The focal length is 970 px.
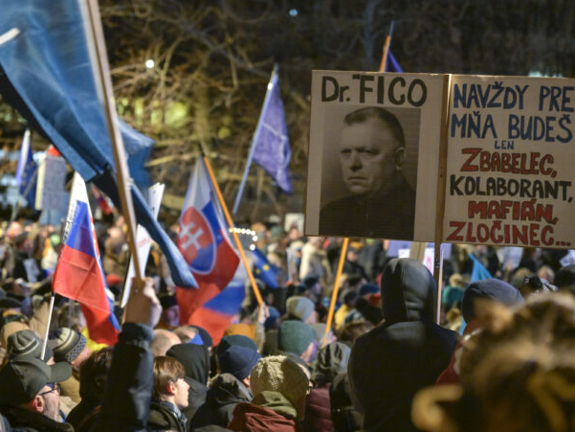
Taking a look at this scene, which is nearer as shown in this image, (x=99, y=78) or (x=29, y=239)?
(x=99, y=78)

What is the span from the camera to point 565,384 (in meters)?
1.78

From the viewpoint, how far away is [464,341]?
2.26m

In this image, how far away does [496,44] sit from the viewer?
86.6 ft

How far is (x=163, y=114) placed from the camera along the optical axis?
26064 mm

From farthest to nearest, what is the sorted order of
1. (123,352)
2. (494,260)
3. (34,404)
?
(494,260), (34,404), (123,352)

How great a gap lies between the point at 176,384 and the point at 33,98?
5.21ft

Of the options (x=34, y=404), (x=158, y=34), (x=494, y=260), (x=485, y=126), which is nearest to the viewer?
(x=34, y=404)

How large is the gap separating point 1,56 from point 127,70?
73.5ft

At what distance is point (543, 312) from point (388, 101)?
13.2 feet

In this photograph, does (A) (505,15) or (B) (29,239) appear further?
(A) (505,15)

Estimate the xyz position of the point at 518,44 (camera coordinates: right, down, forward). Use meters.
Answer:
(6.13, -4.55, 25.76)

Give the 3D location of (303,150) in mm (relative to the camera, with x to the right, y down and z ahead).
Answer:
(466, -1864, 27841)

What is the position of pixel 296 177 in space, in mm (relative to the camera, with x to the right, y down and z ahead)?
(290, -1289, 32717)

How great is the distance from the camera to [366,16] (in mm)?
27527

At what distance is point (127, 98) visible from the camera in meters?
25.9

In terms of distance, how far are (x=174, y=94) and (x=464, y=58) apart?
8.12 meters

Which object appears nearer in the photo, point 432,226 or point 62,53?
point 62,53

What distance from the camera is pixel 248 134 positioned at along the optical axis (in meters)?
28.1

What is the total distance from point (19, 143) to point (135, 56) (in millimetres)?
3906

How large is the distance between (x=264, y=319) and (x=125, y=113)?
17659 mm

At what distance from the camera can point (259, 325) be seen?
9.65 m

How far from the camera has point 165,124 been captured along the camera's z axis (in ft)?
87.5
